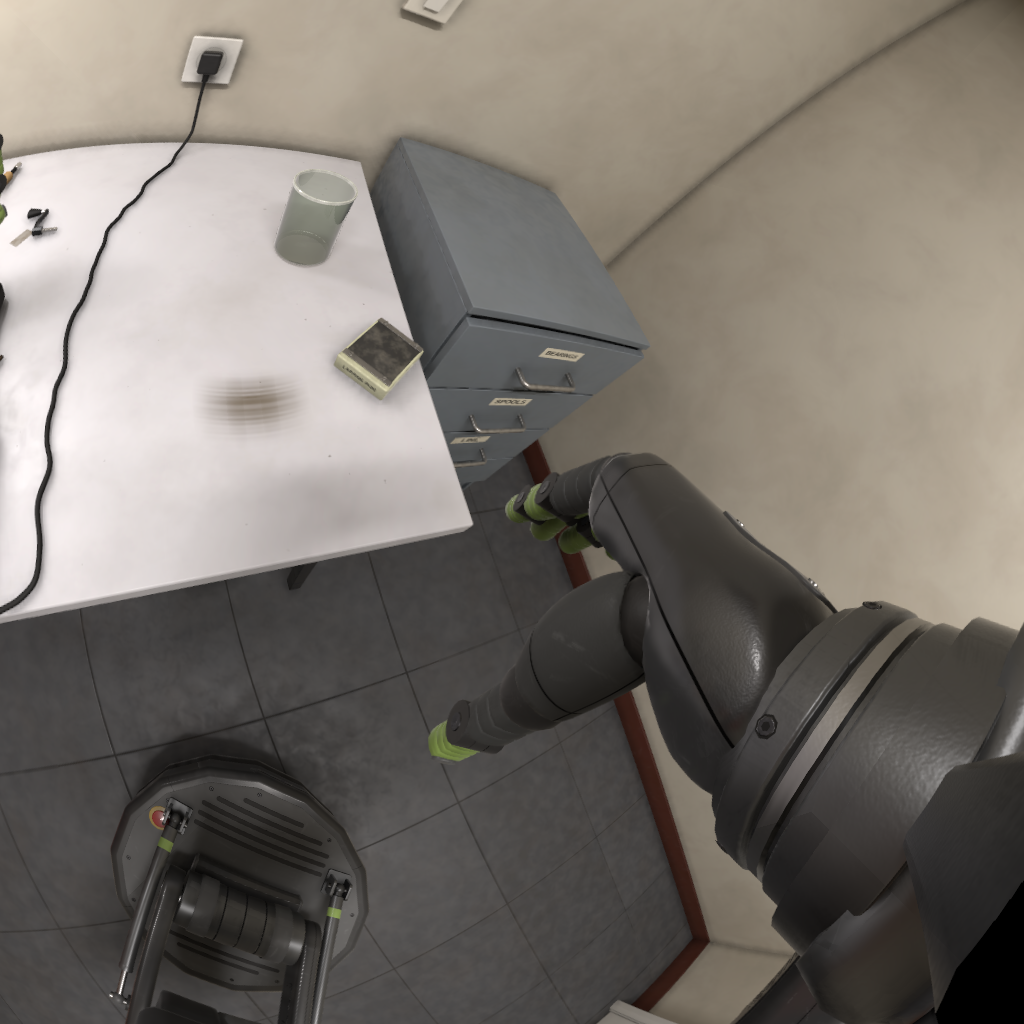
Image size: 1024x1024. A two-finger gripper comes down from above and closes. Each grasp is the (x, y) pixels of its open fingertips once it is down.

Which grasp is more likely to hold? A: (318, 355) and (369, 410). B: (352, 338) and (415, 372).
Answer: B

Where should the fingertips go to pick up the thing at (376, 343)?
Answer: [[349, 339], [407, 383]]

